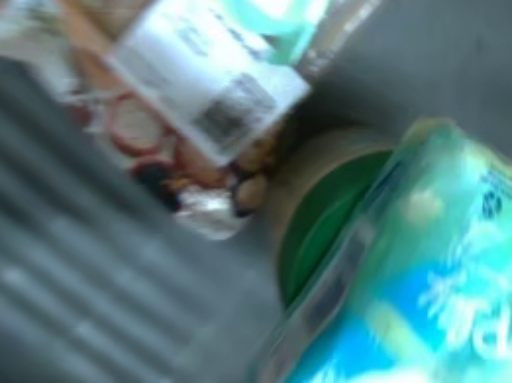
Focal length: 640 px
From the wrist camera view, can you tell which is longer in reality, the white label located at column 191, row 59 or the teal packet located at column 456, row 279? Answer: The teal packet
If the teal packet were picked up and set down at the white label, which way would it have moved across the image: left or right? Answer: Left
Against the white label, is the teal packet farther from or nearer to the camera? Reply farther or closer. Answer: Closer
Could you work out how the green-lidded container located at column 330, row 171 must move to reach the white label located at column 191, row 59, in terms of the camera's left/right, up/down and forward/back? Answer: 41 millimetres to the left, 34 millimetres up, 18 millimetres forward
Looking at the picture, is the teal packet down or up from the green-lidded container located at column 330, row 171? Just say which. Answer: Down
